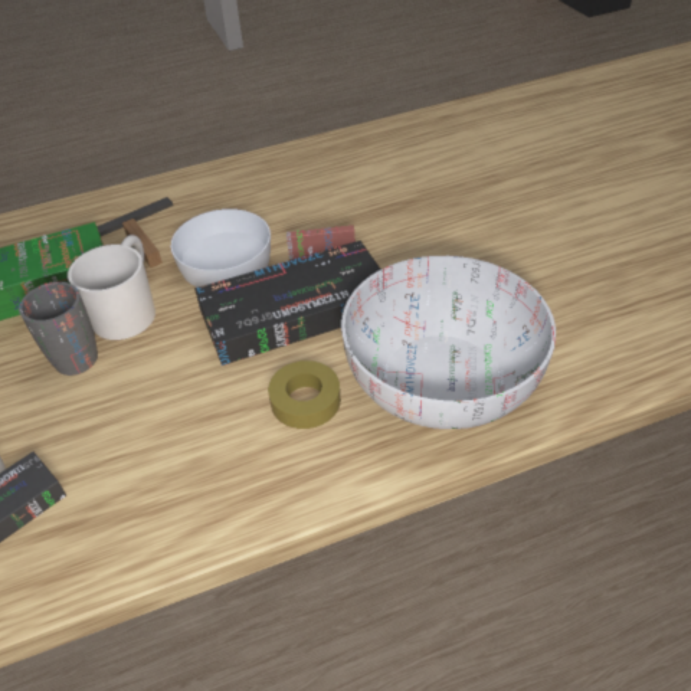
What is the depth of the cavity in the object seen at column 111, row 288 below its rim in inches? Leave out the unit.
2.4
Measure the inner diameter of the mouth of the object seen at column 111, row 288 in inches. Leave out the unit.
2.5
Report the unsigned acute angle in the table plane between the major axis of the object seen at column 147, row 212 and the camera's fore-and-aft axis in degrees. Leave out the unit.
56
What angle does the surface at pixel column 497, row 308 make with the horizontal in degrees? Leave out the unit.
63
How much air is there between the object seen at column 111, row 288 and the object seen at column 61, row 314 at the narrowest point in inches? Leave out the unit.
0.2
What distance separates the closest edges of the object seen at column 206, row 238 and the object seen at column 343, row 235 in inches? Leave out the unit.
0.7
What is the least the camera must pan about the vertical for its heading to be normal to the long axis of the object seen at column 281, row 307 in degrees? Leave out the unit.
22
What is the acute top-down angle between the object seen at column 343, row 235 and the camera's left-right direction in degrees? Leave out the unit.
6
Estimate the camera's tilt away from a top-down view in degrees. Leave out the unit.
44
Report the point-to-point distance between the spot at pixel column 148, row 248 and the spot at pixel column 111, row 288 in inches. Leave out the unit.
5.1
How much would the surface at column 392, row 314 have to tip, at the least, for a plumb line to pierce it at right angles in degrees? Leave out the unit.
55
